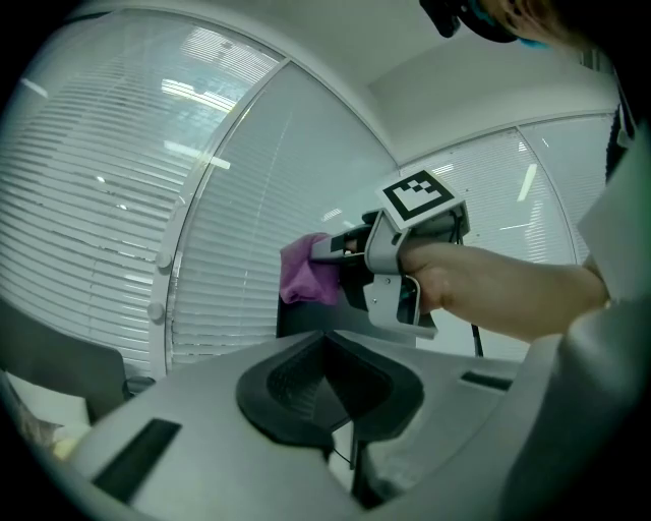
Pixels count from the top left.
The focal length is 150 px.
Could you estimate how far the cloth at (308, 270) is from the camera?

roughly 21.1 cm

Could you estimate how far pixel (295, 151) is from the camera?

roughly 46.9 cm

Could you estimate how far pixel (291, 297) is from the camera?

roughly 21.3 cm

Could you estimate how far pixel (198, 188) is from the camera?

roughly 26.3 cm

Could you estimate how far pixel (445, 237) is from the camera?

roughly 13.7 cm

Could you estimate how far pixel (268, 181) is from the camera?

roughly 39.1 cm

